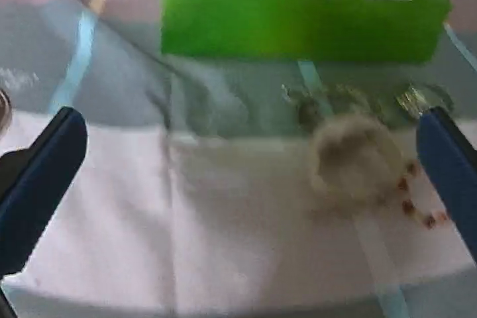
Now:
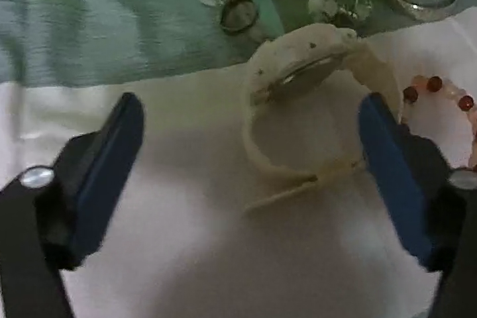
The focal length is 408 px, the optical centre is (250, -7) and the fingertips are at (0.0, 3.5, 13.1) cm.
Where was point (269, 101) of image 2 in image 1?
[329, 155]
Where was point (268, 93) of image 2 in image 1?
[329, 150]
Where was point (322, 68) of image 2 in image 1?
[360, 140]
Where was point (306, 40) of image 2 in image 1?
[351, 121]
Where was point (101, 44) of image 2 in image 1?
[220, 115]
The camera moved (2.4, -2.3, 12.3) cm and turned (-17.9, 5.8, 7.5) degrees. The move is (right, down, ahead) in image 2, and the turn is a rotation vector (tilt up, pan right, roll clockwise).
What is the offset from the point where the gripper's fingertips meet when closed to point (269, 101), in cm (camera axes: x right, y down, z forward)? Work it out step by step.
Match in image 1: (329, 155)
Lens distortion: too large to triangulate
Depth by eye ≈ 16.9 cm
Right of the camera = (x - centre x) * depth / focal length = (269 - 250) * 16.9 / 408 = 0.8 cm
Down from the camera = (y - centre y) * depth / focal length = (101 - (-7)) * 16.9 / 408 = 4.5 cm
From the fingertips = (right, down, depth) - fingertips = (0.8, 4.5, 16.9) - (0.0, 3.5, 13.1) = (0.8, 1.0, 3.8) cm
If I closed now, would that point be between the fingertips? no
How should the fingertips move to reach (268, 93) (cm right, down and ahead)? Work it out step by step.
Match in image 1: (329, 150)
Lens distortion: too large to triangulate
Depth by eye ≈ 14.9 cm
Right of the camera = (x - centre x) * depth / focal length = (268 - 250) * 14.9 / 408 = 0.7 cm
Down from the camera = (y - centre y) * depth / focal length = (93 - (-7)) * 14.9 / 408 = 3.7 cm
From the fingertips = (right, down, depth) - fingertips = (0.7, 3.7, 14.9) - (0.0, 3.5, 13.1) = (0.7, 0.2, 1.8) cm
If I closed now, would that point be between the fingertips? no
